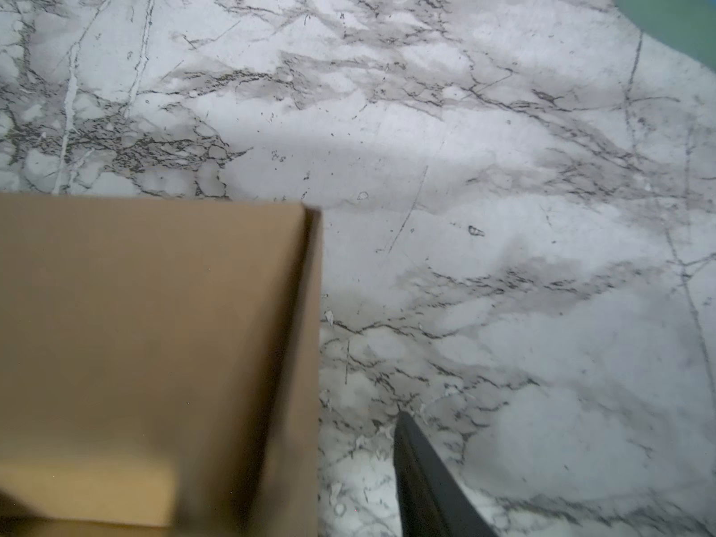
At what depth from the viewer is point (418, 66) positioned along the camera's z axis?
0.192m

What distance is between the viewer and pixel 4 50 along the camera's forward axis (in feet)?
0.669

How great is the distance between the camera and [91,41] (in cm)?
20.3

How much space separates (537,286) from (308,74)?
0.597 ft

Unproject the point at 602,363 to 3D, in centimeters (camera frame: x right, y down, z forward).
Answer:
(11.5, 4.2, 15.5)

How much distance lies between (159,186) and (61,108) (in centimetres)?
10.3

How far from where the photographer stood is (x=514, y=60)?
19.2 cm

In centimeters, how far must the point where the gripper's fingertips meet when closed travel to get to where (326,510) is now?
7.4

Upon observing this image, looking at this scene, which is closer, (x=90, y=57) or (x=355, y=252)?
(x=355, y=252)

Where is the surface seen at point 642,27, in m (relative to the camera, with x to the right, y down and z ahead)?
(0.172, -0.138, 0.193)

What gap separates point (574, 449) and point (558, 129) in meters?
0.156

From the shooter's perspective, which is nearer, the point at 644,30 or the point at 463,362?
the point at 463,362

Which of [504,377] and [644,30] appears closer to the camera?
[504,377]

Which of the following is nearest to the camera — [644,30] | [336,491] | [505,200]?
[336,491]

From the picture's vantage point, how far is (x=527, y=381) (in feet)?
0.503

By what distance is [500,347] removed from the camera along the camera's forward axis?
0.514ft

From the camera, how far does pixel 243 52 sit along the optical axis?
0.198 m

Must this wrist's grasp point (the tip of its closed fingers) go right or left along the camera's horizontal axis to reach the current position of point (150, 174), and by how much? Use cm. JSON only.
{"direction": "left", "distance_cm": 12.4}

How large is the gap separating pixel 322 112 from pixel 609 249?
175mm

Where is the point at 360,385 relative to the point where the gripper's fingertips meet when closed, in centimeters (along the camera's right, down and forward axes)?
(0.9, 0.7, 5.7)

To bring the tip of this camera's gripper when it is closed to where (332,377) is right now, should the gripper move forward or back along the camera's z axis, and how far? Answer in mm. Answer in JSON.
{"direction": "forward", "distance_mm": 58}

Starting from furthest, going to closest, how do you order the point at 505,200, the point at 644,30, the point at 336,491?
the point at 644,30 → the point at 505,200 → the point at 336,491

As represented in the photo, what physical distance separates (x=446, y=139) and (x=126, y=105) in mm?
214

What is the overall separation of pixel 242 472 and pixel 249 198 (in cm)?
14.1

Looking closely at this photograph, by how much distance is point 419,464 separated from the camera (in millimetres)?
75

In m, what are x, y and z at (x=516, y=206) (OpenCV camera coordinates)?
(0.086, -0.033, 0.172)

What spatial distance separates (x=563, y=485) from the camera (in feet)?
0.473
